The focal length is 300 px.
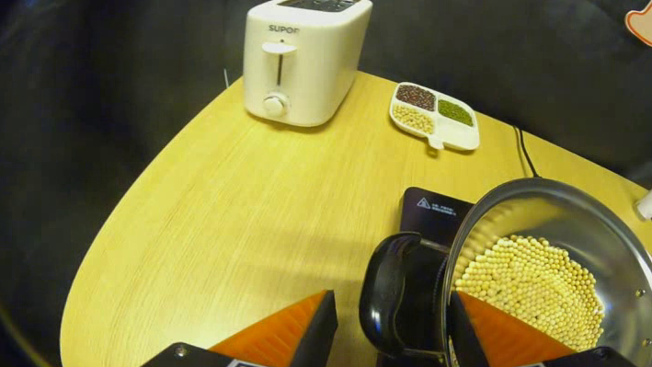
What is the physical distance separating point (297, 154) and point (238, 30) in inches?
13.18

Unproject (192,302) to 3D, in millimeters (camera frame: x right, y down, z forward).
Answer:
(-119, 112, 214)

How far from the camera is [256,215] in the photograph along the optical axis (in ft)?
0.93

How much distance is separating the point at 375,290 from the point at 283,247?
0.14 m

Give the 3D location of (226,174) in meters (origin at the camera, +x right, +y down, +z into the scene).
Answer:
(-0.110, -0.011, 0.311)

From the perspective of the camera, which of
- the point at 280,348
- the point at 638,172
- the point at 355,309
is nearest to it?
the point at 280,348

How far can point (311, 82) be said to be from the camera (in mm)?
300

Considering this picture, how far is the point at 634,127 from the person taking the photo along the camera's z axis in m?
0.35

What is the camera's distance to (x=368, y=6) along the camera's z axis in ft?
1.06

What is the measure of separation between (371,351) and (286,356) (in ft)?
0.50

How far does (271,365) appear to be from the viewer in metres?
0.08

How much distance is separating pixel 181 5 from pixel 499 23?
505 mm

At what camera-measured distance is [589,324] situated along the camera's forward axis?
16.3 centimetres

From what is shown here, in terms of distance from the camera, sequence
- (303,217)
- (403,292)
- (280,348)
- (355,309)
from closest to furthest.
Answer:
(280,348) → (403,292) → (355,309) → (303,217)

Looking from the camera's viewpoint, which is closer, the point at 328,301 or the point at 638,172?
the point at 328,301

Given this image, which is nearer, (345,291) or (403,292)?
(403,292)

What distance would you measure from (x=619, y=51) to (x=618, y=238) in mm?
416

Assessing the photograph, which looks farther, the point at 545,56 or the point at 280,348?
the point at 545,56

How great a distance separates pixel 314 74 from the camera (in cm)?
29.1

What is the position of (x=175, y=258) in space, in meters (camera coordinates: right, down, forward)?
(-0.142, 0.076, 0.236)

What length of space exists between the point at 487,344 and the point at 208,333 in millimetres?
208

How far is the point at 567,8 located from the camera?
262 mm

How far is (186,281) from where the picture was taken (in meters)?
0.23
